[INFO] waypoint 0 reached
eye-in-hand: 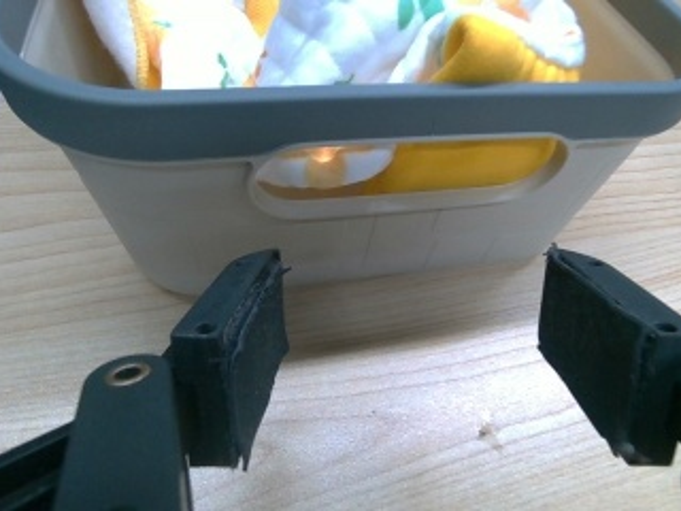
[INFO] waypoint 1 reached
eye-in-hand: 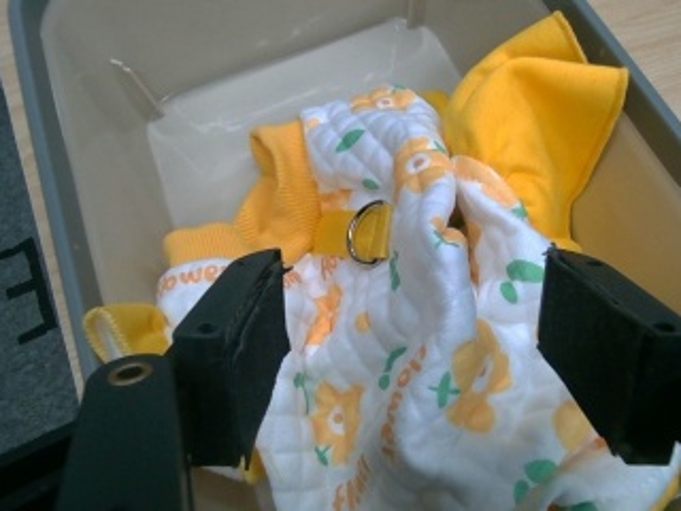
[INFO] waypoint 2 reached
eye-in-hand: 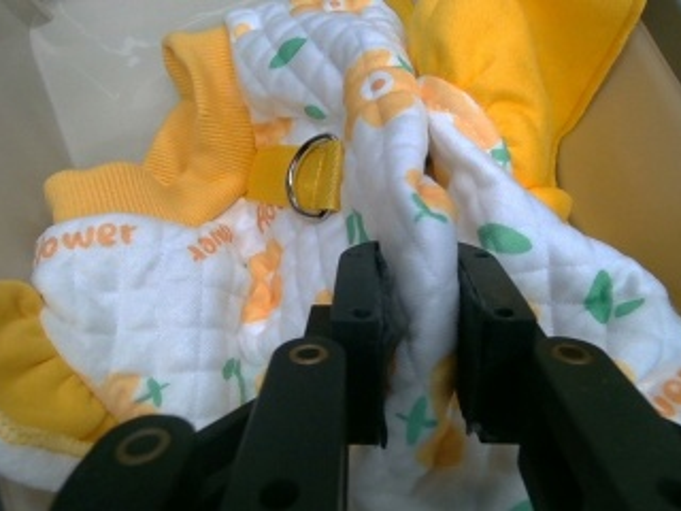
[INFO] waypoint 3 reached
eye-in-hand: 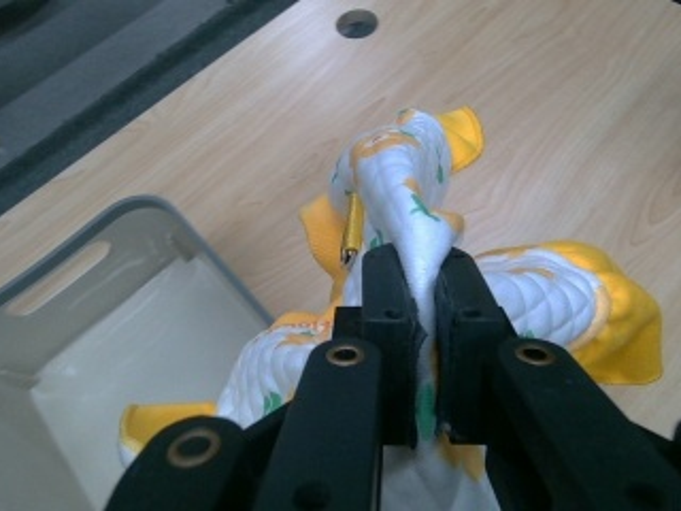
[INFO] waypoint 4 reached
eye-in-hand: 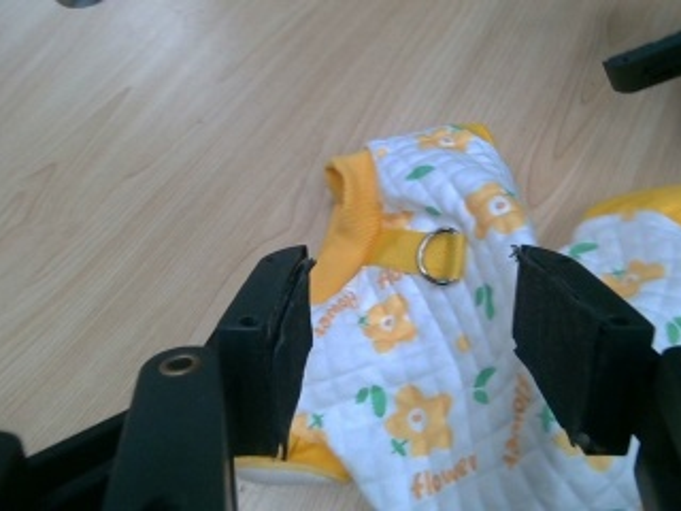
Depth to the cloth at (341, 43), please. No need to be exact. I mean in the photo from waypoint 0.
Looking through the camera, the cloth at (341, 43) is about 11 cm away.

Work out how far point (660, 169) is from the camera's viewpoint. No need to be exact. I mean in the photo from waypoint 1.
The scene depth at point (660, 169) is 15 cm.

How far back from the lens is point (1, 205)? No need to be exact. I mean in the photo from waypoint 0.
The estimated depth of point (1, 205) from the camera is 19 cm.

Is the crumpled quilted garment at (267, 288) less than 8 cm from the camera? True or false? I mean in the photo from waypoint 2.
False.

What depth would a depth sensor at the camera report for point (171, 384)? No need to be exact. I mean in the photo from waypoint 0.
The camera is separated from point (171, 384) by 6 cm.

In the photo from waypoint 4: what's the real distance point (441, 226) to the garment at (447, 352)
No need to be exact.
The distance separating point (441, 226) and the garment at (447, 352) is roughly 6 cm.

